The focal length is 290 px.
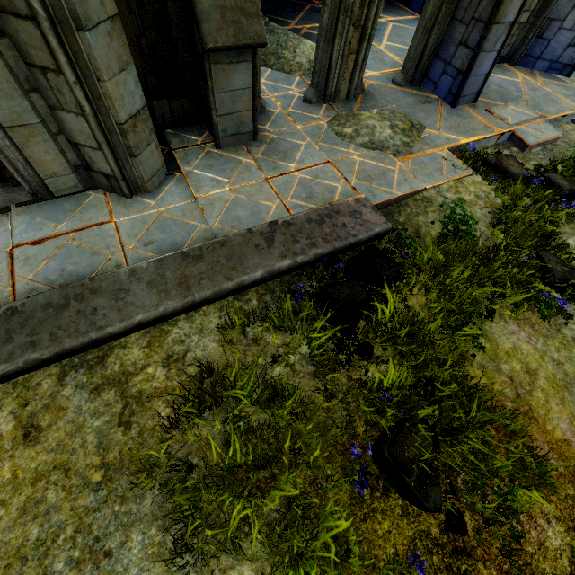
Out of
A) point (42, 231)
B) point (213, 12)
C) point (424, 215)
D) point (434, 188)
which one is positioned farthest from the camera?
point (434, 188)

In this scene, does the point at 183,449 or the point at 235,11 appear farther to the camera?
the point at 235,11

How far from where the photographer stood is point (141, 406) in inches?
103

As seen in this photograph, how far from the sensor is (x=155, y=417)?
8.39ft

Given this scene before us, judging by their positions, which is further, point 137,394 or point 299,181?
point 299,181

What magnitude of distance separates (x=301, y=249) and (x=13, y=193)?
359 cm

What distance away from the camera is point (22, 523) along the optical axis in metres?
2.07

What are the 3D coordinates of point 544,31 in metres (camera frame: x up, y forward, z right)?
(5.98, 6.73, 6.00)

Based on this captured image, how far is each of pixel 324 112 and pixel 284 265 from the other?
3688mm

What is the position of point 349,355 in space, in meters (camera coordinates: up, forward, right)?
(-0.71, 2.99, 0.65)

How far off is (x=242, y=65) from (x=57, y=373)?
418cm

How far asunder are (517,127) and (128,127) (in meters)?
6.93

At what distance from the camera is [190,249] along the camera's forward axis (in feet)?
11.0

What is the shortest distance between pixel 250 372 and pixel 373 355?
1351 mm

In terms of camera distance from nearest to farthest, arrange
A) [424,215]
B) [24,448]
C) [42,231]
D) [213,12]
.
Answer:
[24,448]
[213,12]
[42,231]
[424,215]

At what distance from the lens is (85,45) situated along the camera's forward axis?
8.40 feet

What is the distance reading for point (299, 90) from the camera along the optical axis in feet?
18.8

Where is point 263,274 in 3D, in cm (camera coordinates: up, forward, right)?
(15, 327, -27)

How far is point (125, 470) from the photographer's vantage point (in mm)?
2297

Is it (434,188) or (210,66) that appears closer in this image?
(210,66)

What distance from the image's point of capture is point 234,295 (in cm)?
341

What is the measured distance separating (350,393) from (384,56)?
798cm

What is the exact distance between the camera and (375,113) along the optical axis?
17.9 ft
